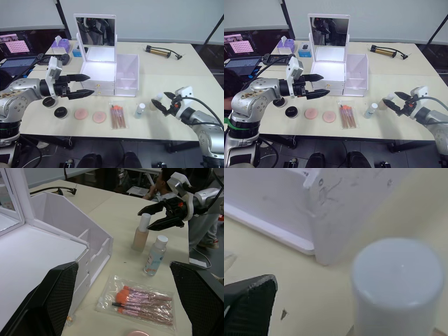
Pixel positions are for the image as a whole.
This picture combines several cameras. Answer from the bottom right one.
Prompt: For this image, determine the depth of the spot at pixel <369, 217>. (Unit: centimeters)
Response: 25.2

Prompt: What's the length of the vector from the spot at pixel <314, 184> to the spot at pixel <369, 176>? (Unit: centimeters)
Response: 5.9

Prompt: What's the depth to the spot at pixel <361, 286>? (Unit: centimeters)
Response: 9.2

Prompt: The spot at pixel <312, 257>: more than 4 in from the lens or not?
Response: Yep

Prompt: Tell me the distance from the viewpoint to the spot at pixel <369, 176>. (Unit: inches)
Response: 8.8

